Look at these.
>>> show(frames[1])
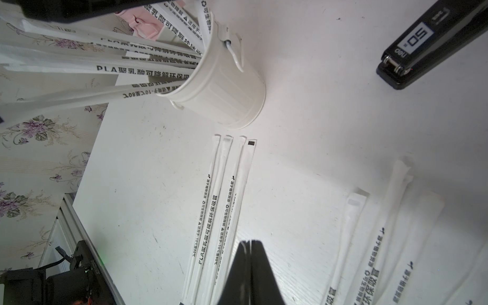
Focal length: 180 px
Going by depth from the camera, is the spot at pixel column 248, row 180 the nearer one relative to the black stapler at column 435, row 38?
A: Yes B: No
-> B
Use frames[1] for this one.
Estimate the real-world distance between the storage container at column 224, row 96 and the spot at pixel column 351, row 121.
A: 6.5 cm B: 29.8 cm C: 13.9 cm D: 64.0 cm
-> C
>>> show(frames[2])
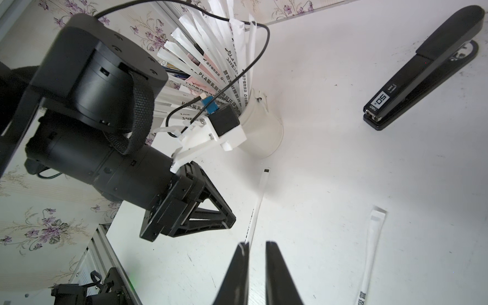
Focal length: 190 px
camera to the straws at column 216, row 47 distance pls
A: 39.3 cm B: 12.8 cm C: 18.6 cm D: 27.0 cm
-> D
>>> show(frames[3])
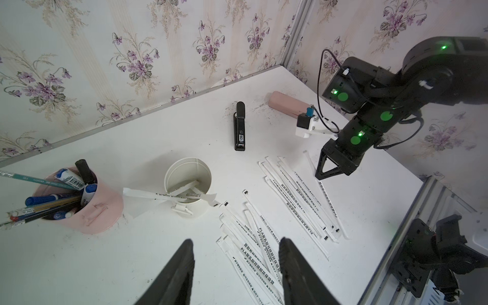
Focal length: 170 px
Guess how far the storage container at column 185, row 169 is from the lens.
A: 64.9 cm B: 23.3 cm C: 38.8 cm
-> C
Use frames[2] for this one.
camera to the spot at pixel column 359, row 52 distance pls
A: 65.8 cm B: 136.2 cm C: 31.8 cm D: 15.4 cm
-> C
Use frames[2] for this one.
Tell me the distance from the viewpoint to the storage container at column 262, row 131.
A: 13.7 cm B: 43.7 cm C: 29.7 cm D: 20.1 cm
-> C
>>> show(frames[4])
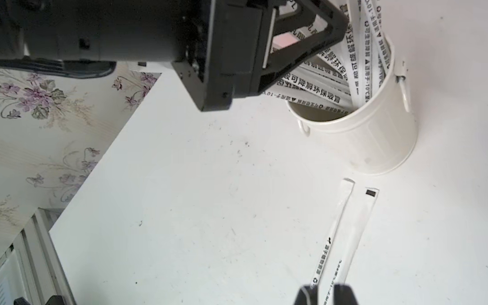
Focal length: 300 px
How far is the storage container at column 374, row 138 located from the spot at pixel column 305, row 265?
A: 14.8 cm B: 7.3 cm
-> A
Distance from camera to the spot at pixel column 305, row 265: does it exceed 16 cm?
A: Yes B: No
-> A
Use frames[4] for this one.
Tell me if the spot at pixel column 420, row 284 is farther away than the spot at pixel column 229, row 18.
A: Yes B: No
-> A
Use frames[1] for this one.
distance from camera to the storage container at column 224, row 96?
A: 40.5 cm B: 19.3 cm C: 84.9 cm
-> B
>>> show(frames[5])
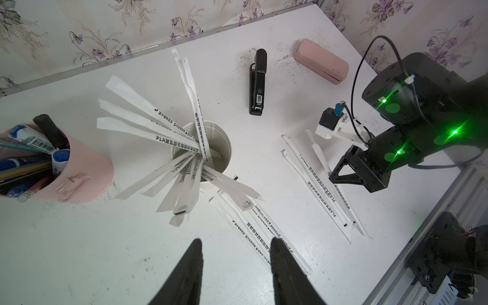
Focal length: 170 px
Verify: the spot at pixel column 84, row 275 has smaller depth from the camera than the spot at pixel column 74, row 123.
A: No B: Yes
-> B
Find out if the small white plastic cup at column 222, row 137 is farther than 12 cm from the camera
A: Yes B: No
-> A
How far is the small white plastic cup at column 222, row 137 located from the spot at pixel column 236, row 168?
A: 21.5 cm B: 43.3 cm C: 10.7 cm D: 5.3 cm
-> C
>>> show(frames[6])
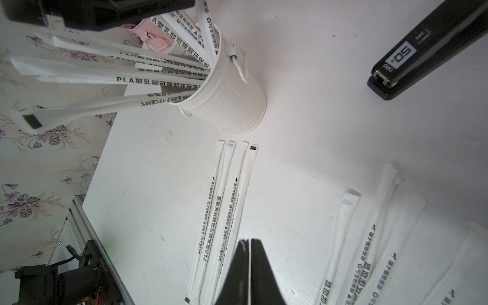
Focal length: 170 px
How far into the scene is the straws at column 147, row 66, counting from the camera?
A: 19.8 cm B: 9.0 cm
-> A
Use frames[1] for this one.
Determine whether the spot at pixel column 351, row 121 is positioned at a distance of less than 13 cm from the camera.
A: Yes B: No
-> B
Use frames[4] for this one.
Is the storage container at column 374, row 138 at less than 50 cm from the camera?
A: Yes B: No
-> A
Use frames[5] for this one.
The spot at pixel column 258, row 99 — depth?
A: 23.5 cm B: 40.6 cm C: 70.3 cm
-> B
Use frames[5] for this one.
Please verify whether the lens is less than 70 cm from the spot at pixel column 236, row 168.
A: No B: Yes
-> B
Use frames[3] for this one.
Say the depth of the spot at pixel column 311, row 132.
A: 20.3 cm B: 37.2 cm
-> B
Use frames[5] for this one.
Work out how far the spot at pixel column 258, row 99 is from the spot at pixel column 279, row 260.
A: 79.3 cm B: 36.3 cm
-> B
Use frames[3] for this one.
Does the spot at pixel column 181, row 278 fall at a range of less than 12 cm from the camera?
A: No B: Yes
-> B
